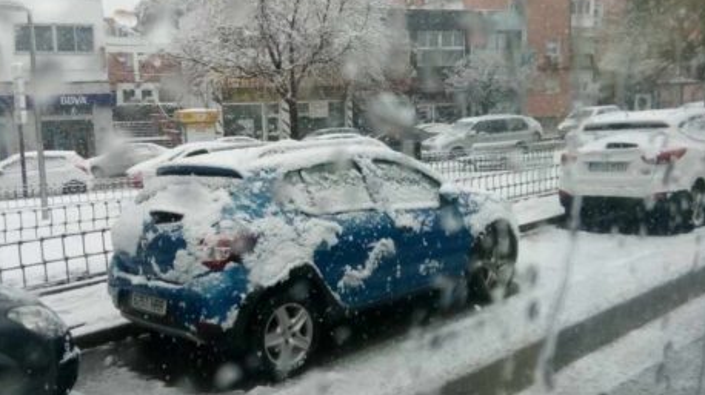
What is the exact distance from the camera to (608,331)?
17.3 feet

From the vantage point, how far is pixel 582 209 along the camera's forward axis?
10.2 metres

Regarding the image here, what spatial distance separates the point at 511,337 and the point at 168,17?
20393 millimetres

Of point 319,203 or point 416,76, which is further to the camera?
point 416,76

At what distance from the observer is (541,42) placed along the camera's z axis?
106 feet

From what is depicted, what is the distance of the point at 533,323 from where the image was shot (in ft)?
18.6

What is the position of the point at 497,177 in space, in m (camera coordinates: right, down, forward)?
(2.70, -0.37, 13.28)

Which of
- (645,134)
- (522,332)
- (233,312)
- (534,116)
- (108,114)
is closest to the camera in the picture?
(233,312)

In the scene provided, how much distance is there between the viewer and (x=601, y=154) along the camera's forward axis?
943 centimetres

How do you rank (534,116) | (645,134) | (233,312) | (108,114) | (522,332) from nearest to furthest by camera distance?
(233,312)
(522,332)
(645,134)
(108,114)
(534,116)

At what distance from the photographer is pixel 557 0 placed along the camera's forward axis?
1956 centimetres

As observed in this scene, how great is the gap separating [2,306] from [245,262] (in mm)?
1433

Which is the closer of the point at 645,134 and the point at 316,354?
the point at 316,354

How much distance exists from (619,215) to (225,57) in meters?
11.1

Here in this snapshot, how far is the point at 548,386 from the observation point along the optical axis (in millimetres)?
4334

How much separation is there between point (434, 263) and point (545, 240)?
4.12 meters

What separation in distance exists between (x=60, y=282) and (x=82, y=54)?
89.4ft

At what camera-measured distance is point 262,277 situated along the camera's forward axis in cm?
449

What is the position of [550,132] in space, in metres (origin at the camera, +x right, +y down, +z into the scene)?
(10.11, -3.30, 36.77)

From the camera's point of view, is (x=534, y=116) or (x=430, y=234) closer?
(x=430, y=234)

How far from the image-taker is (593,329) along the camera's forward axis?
5.35m

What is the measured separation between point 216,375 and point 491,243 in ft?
9.62

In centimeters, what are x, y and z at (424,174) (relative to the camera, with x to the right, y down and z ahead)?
(61, -20, 613)
